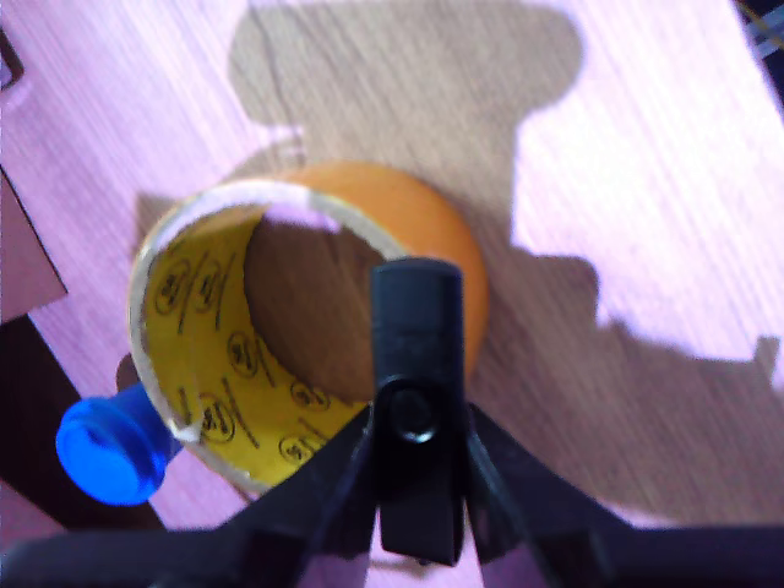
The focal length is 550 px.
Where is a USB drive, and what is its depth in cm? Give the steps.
Pixel: (417, 410)
Endpoints: (374, 412), (465, 410)
Apparent size = sqrt((465 - 374)^2 + (412 - 410)^2) = 91 px
Real size ≈ 1.9 cm
Distance from the camera = focal length * real size / apparent size = 550 * 1.9 / 91 = 11.5 cm
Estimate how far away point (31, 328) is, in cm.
22.0
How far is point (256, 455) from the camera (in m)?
0.152
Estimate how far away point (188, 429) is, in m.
0.146
